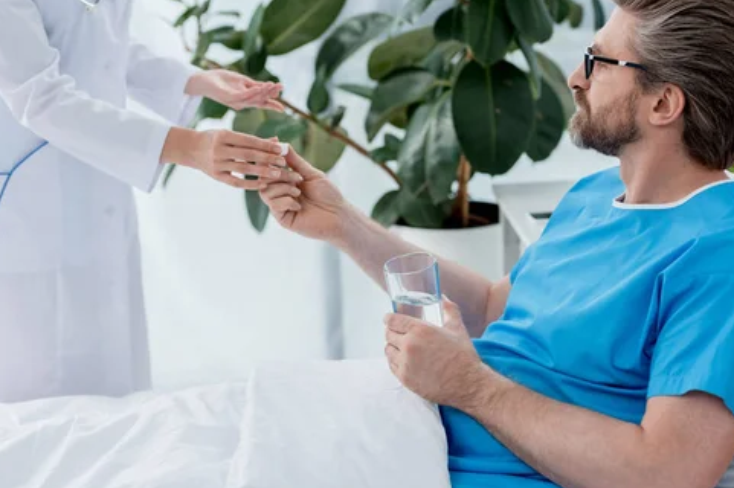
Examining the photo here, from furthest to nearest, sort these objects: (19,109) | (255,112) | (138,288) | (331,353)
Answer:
(331,353) → (255,112) → (138,288) → (19,109)

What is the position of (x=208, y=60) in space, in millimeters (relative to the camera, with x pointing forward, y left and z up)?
(2874, 420, 486)

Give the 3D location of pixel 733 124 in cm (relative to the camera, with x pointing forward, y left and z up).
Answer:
(147, -50, 16)

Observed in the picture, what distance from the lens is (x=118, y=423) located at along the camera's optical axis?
1584 mm

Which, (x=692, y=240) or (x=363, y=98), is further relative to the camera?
(x=363, y=98)

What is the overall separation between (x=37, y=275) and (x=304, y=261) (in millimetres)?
1420

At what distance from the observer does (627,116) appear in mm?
1543

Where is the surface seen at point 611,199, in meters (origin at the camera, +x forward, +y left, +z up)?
(1.70, -0.38, 0.07)

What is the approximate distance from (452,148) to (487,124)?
13 cm

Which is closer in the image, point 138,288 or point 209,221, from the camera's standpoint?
point 138,288

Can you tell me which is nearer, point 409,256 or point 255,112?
point 409,256

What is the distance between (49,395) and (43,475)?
0.58 metres

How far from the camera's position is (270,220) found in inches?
129

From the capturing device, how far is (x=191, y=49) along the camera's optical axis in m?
2.94

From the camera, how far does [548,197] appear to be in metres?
2.77

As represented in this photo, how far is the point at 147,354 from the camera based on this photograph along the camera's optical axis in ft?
7.21

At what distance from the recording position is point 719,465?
1.28 metres

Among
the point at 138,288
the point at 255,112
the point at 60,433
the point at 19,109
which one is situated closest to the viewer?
the point at 60,433

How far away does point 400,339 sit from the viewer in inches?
61.2

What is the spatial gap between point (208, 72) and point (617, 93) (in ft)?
3.19

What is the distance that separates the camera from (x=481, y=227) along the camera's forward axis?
113 inches

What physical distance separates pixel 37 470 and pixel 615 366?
801 mm

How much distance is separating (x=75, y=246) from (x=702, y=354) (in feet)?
3.88
